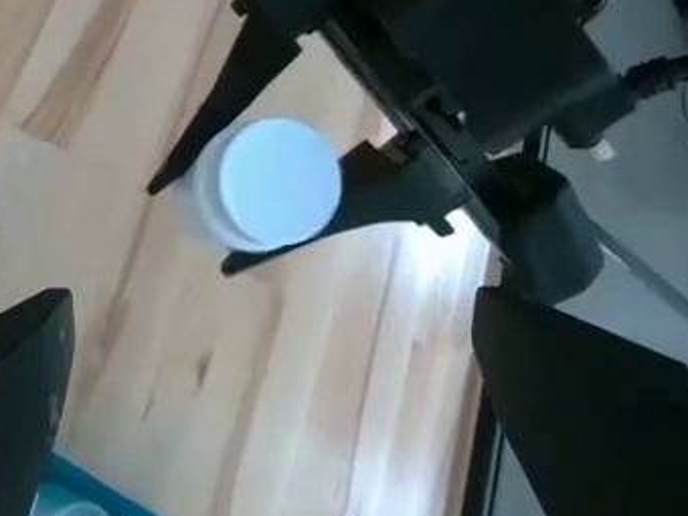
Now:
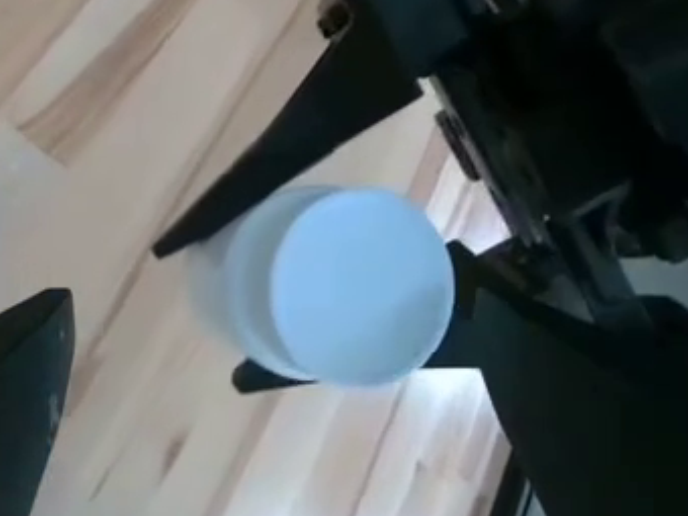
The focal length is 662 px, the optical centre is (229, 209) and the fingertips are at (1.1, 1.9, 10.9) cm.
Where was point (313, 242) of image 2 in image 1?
[246, 160]
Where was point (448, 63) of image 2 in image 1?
[327, 19]
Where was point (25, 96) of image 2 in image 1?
[20, 97]
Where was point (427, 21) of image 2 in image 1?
out of view
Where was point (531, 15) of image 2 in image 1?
out of view
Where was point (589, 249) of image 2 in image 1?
[439, 127]
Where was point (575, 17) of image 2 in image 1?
out of view
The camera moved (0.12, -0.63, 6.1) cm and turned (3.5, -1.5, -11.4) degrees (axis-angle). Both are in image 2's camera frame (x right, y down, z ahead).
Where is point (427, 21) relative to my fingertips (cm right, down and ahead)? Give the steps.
Match in image 1: out of view, so can't triangulate
Depth by eye ≈ 13.3 cm
Right of the camera = (x - centre x) × depth / focal length = (427 - 229) × 13.3 / 662 = 4.0 cm
Down from the camera = (y - centre y) × depth / focal length = (21 - 209) × 13.3 / 662 = -3.8 cm
From the fingertips = (right, down, depth) - fingertips = (4.0, -3.8, 13.3) - (1.1, 1.9, 10.9) = (2.9, -5.7, 2.4) cm
Would closing now pinch that exact spot? no
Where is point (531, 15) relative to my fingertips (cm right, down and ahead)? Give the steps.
Match in image 1: out of view, so can't triangulate
Depth by eye ≈ 12.9 cm
Right of the camera = (x - centre x) × depth / focal length = (531 - 229) × 12.9 / 662 = 5.9 cm
Down from the camera = (y - centre y) × depth / focal length = (15 - 209) × 12.9 / 662 = -3.8 cm
From the fingertips = (right, down, depth) - fingertips = (5.9, -3.8, 12.9) - (1.1, 1.9, 10.9) = (4.8, -5.7, 2.0) cm
Would closing now pinch that exact spot? no
